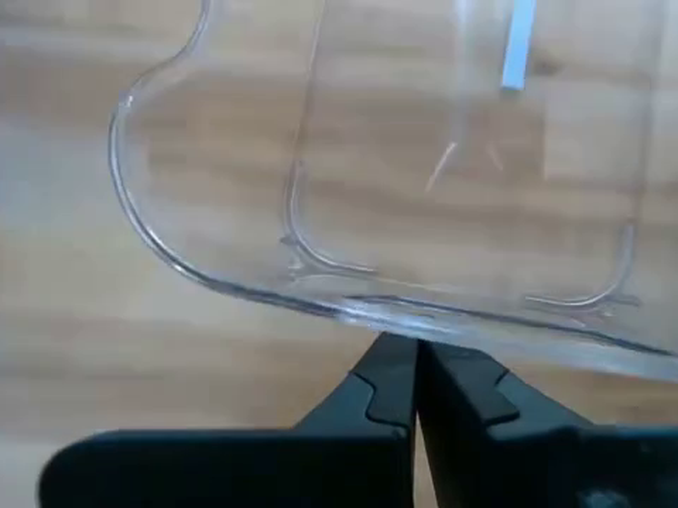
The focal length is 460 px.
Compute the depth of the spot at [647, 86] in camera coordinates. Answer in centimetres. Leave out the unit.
19
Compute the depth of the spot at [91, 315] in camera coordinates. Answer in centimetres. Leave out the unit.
20
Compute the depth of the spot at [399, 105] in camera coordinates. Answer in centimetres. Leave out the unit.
20
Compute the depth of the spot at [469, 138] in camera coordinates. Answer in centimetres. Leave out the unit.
19
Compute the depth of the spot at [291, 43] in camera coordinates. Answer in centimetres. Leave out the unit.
20
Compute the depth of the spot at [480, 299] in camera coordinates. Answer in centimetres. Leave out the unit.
19
